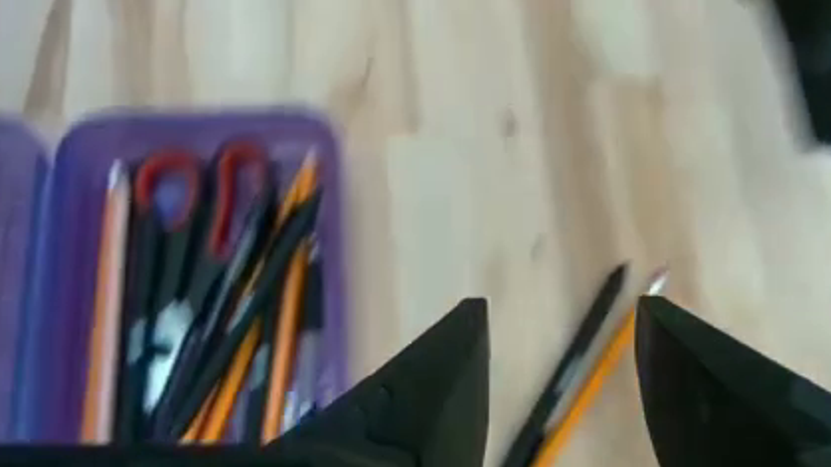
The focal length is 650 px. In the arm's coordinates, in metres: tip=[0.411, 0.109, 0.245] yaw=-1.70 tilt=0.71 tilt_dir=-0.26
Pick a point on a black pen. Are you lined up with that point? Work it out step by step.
Black pen: pixel (527, 444)
Going straight down, the gripper lands at: (477, 415)
Gap right in the picture ≈ 0.026 m
Gap up in the picture ≈ -0.015 m
Picture right, in the arm's axes = (cos(yaw), sin(yaw)) = (cos(-1.70), sin(-1.70)) = (-0.129, -0.992)
Picture up, in the arm's axes = (-sin(yaw), cos(yaw)) = (0.992, -0.129)
Move = gap right · picture right + gap up · picture up = 0.026 · (-0.129, -0.992) + (-0.015) · (0.992, -0.129) = (-0.018, -0.024) m
New position = tip + move = (0.411, 0.109) + (-0.018, -0.024) = (0.393, 0.085) m
Distance to move = √((-0.018)² + (-0.024)²) = 0.030 m
Lined up (within 0.02 m)? 0.030 ≥ 0.02, so no
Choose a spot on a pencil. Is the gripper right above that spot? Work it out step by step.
Pencil: pixel (619, 340)
Going straight down, the gripper lands at: (477, 415)
Gap right in the picture ≈ 0.078 m
Gap up in the picture ≈ 0.040 m
Picture right, in the arm's axes = (cos(yaw), sin(yaw)) = (cos(-1.70), sin(-1.70)) = (-0.129, -0.992)
Picture up, in the arm's axes = (-sin(yaw), cos(yaw)) = (0.992, -0.129)
Move = gap right · picture right + gap up · picture up = 0.078 · (-0.129, -0.992) + 0.040 · (0.992, -0.129) = (0.030, -0.083) m
New position = tip + move = (0.411, 0.109) + (0.030, -0.083) = (0.441, 0.026) m
Distance to move = √(0.030² + (-0.083)²) = 0.088 m
Lined up (within 0.02 m)? 0.088 ≥ 0.02, so no
